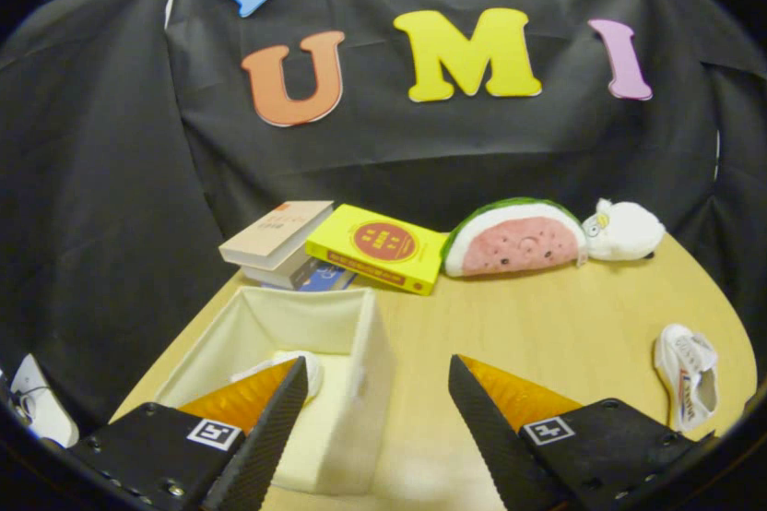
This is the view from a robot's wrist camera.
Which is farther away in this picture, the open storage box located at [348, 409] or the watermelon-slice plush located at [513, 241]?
the watermelon-slice plush
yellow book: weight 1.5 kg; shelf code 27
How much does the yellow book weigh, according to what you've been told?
The yellow book weighs 1.5 kg.
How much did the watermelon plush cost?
I can't tell its price from the photo.
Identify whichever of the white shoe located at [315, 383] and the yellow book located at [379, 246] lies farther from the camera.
the yellow book
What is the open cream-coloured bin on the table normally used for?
It is normally used for storing and organising household items.
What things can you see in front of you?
I can see a few books, an open fabric bin with something white inside, a watermelon plush, a white plush toy, a white shoe and colourful letters on a black cloth.
